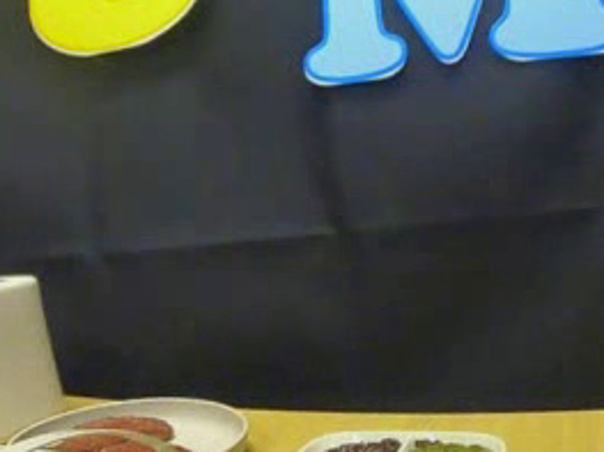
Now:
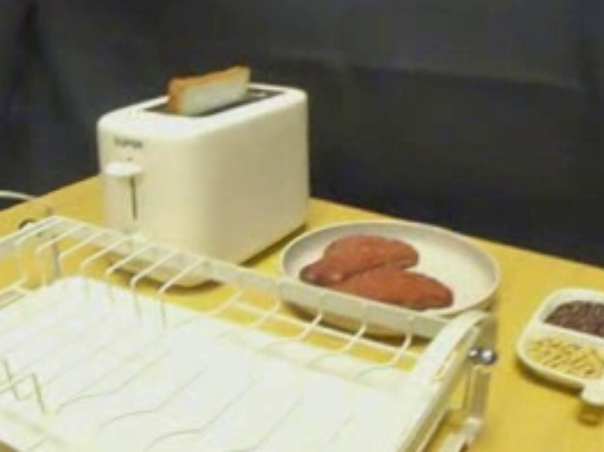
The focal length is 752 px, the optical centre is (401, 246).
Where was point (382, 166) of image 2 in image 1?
[148, 357]
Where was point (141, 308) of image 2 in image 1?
out of view
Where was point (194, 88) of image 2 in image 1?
out of view
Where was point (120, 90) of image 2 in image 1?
out of view
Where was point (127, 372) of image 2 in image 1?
out of view
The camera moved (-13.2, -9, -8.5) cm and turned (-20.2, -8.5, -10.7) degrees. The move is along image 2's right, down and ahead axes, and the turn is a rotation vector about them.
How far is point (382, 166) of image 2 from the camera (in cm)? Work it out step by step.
In image 1: (148, 357)
Lens distortion: too large to triangulate
Estimated depth ≈ 93.3 cm
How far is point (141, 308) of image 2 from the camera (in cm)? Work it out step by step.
In image 1: out of view, so can't triangulate
Estimated depth ≈ 59.6 cm
